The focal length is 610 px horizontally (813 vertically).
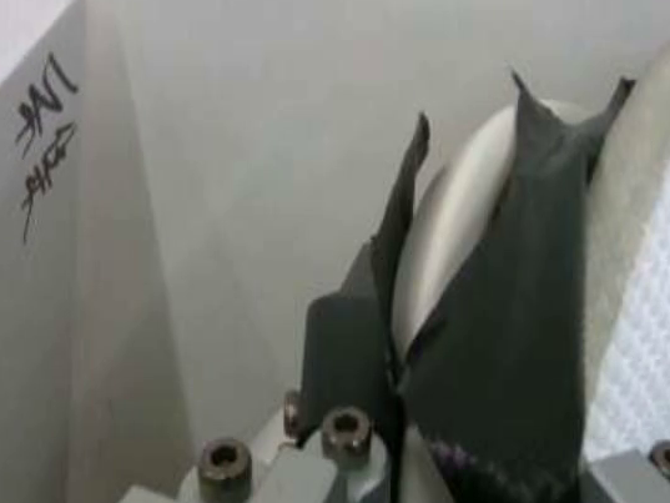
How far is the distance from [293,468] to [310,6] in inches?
4.04

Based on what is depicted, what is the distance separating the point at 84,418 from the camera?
0.279 meters

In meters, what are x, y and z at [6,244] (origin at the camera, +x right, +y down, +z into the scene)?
(-0.082, -0.001, 0.155)

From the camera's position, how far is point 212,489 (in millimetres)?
89

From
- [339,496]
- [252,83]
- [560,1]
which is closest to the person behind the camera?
[339,496]

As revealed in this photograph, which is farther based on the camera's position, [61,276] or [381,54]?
[61,276]

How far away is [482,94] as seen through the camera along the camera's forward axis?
0.524 feet

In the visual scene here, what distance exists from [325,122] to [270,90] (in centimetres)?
1.7

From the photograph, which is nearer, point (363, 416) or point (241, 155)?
point (363, 416)

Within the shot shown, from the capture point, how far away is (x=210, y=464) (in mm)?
91

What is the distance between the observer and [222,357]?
0.788ft

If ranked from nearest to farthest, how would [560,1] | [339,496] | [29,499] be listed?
1. [339,496]
2. [560,1]
3. [29,499]

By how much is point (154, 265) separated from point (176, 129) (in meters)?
0.048

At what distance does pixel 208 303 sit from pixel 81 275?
47mm

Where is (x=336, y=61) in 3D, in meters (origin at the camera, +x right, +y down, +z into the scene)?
(0.001, -0.038, 0.166)

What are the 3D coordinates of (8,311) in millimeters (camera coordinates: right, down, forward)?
(-87, 12, 164)

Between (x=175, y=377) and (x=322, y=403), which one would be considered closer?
(x=322, y=403)

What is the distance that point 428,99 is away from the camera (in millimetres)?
164

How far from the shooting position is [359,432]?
97mm

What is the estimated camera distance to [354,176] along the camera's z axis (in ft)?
0.599

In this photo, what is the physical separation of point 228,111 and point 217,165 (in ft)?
0.054

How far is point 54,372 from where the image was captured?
212 mm
